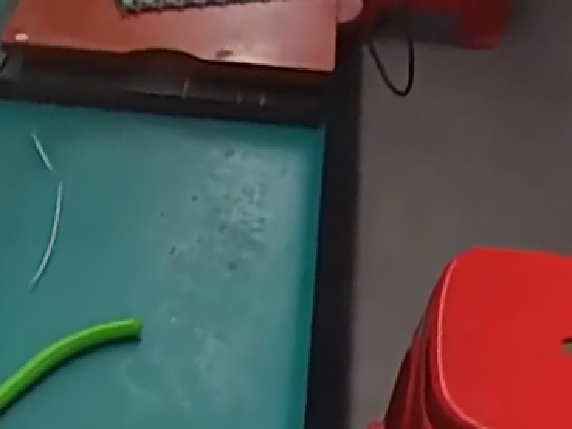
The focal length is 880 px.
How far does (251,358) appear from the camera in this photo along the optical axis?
44.9 centimetres

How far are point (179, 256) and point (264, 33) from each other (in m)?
0.20

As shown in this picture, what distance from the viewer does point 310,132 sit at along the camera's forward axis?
0.61 meters

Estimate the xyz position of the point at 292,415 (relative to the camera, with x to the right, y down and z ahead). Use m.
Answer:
(0.002, 0.098, 0.428)

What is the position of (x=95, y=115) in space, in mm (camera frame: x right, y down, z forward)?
(-132, -69, 602)

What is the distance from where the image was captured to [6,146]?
0.55 meters

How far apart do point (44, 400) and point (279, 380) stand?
118mm

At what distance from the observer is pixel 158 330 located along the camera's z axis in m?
0.45

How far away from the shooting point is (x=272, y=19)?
64.3 centimetres

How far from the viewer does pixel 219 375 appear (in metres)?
0.44

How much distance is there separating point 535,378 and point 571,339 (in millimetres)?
64

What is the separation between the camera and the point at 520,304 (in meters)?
0.93

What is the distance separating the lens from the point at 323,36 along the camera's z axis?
0.64 m

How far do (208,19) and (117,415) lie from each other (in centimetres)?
32.9

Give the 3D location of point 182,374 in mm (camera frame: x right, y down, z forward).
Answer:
(-52, 80, 432)

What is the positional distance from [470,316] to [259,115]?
0.41m

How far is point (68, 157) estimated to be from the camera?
1.801ft

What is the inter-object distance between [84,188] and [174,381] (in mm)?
159
